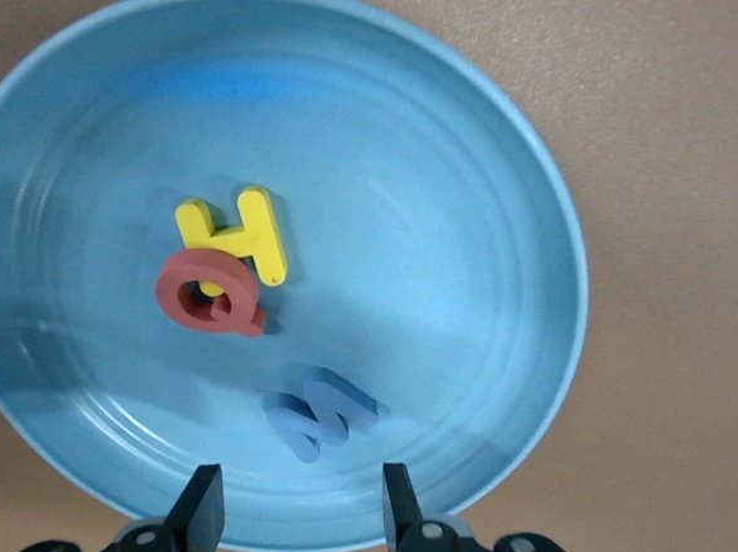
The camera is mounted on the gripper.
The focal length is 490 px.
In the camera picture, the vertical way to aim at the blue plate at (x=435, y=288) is up.
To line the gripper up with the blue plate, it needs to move 2 in to the right.
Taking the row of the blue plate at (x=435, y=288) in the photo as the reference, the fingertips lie below it.
